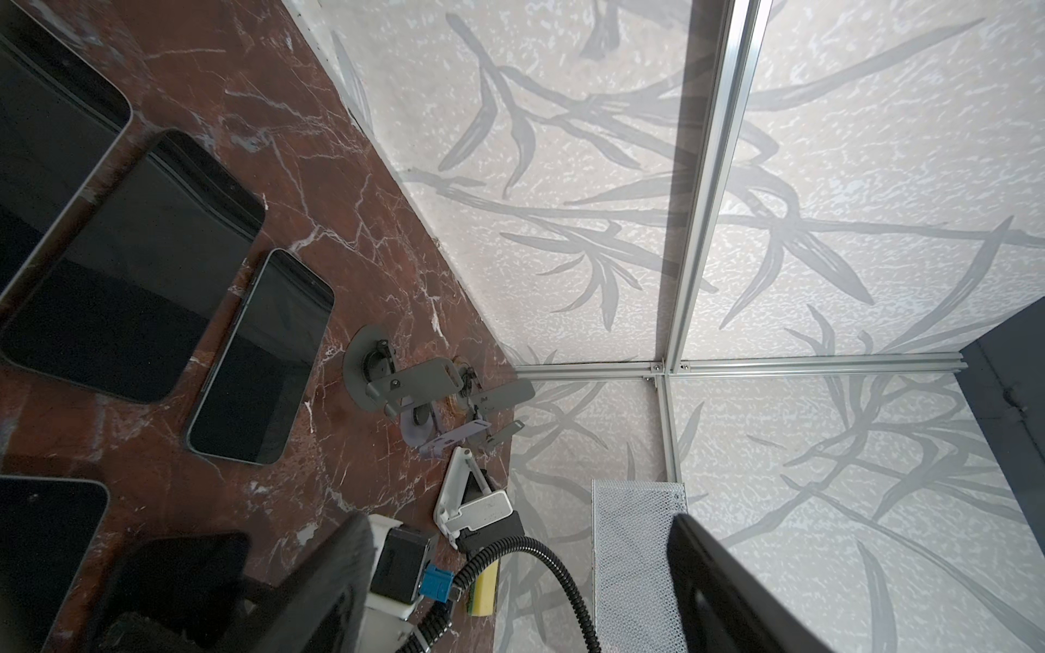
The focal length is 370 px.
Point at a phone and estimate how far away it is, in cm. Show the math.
Position in the image: (241, 420)
Endpoints: (224, 344), (307, 380)
Size in pixels = sqrt((307 - 224)^2 + (380 - 344)^2) = 90 px
Real size ≈ 6.7 cm
Depth = focal length * real size / size in pixels = 370 * 6.7 / 90 = 27.5 cm
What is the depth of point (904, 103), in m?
0.389
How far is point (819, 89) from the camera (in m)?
0.383
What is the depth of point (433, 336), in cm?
53.7
